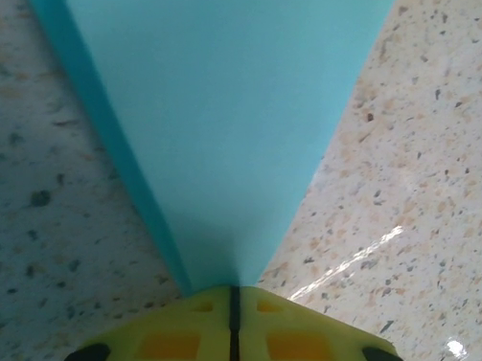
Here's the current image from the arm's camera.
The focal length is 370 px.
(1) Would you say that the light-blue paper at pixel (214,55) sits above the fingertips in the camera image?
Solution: Yes.
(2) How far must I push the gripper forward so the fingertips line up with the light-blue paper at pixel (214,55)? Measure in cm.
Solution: 1.1 centimeters ahead.
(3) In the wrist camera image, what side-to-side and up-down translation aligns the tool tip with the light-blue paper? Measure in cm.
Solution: Just 0.5 centimeters left and 5.9 centimeters up.
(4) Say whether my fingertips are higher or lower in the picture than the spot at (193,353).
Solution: In the picture, the fingertips appear higher than the spot at (193,353).
